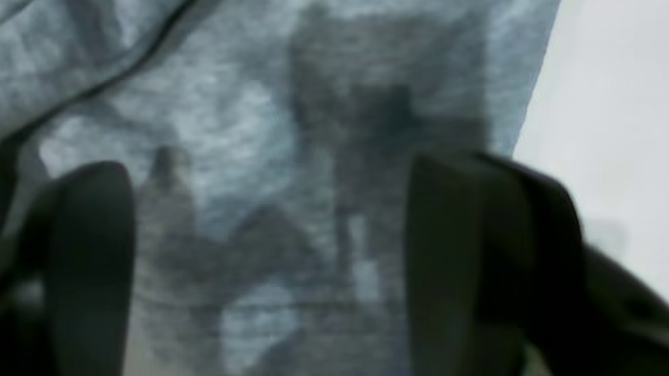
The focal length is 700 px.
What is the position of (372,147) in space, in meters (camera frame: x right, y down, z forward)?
(0.007, -0.008, 0.141)

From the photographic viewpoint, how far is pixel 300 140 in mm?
140

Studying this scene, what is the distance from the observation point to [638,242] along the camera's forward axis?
165 millimetres

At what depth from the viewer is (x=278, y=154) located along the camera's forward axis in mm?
140

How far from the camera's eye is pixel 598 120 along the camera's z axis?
154mm

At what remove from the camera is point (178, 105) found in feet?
0.45

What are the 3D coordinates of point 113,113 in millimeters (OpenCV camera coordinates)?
(-44, -15, 138)

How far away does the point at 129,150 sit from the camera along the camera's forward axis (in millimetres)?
140

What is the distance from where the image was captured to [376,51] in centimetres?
13.3

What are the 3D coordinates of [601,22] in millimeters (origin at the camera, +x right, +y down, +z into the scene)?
(53, -33, 146)

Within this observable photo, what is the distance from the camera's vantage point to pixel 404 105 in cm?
13.8

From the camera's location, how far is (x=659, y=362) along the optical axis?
7.2cm
